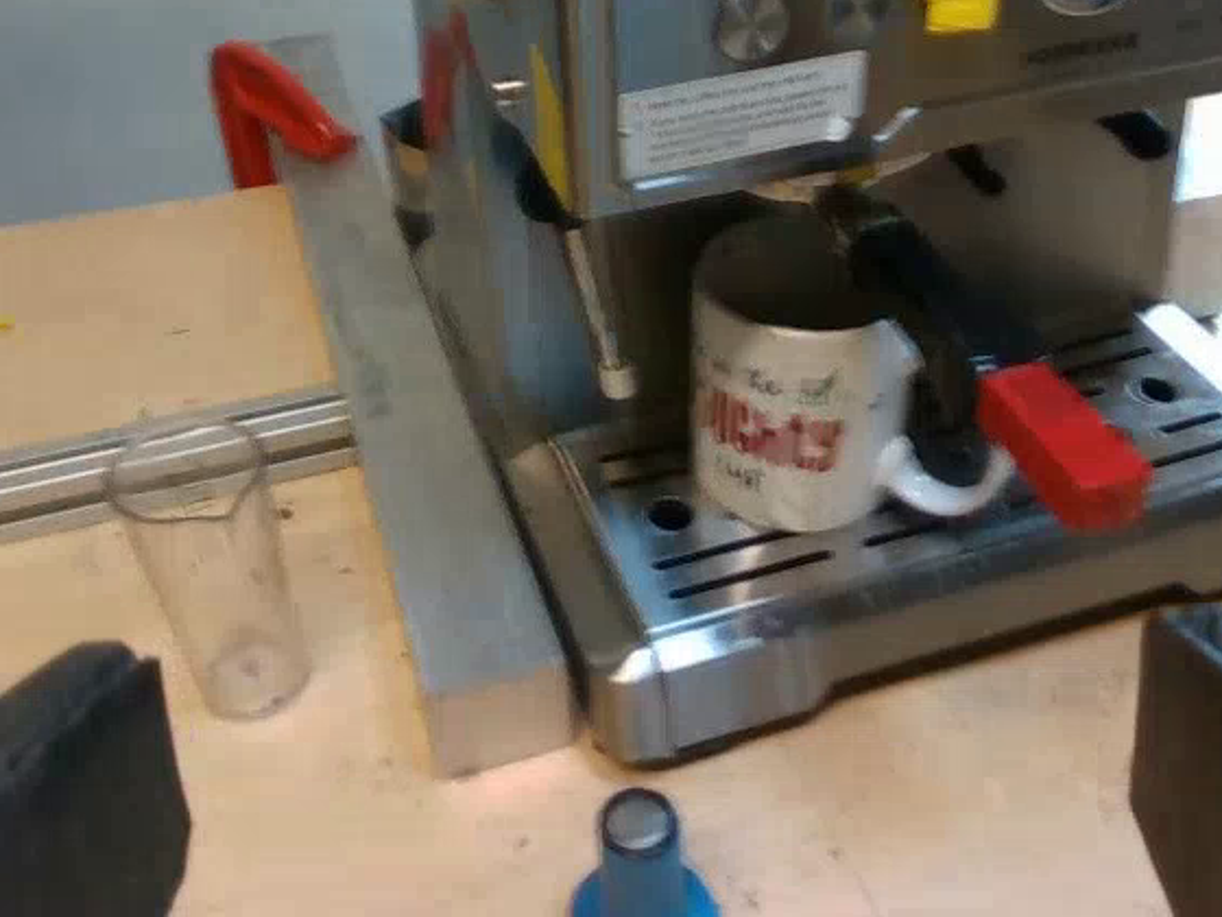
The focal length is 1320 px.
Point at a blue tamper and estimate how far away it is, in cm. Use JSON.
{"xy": [640, 878], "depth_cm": 39.1}
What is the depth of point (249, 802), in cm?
47.6
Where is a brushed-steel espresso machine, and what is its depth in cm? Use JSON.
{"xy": [655, 42], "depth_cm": 33.1}
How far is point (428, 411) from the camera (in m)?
0.564
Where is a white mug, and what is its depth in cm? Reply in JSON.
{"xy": [799, 446], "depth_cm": 47.2}
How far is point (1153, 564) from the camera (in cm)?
51.4
